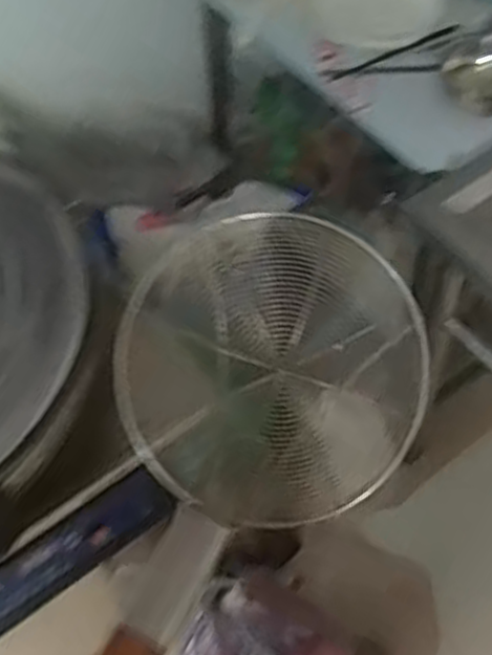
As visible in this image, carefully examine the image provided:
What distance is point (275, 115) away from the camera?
1728 mm

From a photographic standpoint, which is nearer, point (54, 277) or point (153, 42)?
point (54, 277)

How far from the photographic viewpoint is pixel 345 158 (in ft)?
6.138

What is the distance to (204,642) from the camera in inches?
54.01

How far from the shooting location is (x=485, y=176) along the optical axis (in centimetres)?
102.3

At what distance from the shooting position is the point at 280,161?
1759 millimetres

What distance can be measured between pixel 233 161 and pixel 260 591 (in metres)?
0.885

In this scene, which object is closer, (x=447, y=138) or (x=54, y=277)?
(x=54, y=277)

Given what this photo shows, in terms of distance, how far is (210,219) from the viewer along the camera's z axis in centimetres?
155.4

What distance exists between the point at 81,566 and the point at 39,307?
352 mm

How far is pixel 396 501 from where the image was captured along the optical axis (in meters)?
1.595

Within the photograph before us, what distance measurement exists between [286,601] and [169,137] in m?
0.941

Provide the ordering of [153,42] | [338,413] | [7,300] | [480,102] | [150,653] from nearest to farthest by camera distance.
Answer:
[150,653], [7,300], [480,102], [338,413], [153,42]

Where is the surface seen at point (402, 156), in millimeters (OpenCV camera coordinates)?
(228, -250, 1170)

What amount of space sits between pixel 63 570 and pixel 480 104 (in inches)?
33.10

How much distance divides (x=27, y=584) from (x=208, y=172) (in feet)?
3.122

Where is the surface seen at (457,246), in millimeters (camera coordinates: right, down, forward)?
(271, -103, 1022)

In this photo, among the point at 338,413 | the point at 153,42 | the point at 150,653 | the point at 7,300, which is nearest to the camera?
the point at 150,653

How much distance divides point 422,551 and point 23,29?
48.40 inches

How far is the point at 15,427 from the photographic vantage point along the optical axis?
2.985 ft

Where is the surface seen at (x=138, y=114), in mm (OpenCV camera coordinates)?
(-221, -444, 1709)

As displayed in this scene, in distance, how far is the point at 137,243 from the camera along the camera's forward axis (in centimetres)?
151.3

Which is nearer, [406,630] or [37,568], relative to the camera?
[37,568]
